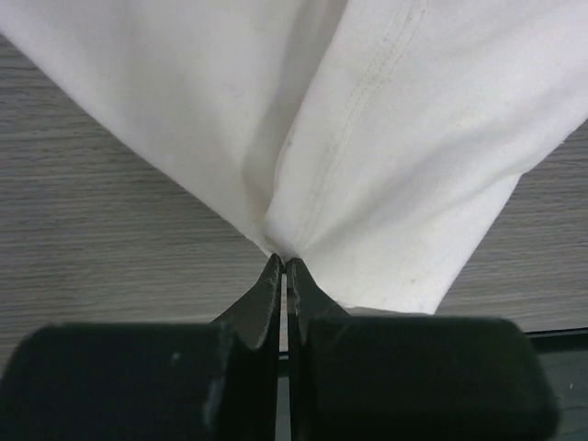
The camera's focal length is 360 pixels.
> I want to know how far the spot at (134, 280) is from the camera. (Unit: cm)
It's about 16.5 cm away.
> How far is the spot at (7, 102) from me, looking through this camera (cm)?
Approximately 12.5 cm.
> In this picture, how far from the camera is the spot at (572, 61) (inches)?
5.0 in from the camera.
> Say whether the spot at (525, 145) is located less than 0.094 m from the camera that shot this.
no
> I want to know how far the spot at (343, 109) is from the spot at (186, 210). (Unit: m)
I get 0.076 m.
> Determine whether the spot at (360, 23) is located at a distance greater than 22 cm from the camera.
no
